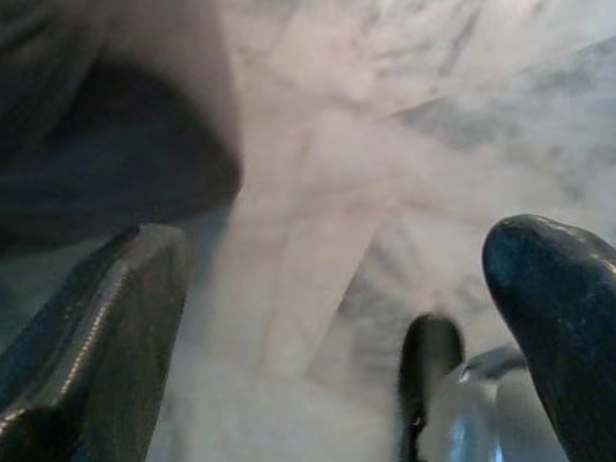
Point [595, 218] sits 62.8 cm from the camera.
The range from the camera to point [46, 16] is 15.0 cm.
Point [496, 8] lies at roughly 65.4 cm from the camera.
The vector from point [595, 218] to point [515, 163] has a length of 11.2 cm.
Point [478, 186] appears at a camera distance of 64.4 cm.
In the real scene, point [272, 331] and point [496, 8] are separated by 48.6 cm, point to point.
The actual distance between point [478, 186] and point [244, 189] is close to 28.5 cm.
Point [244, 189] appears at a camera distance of 67.3 cm.
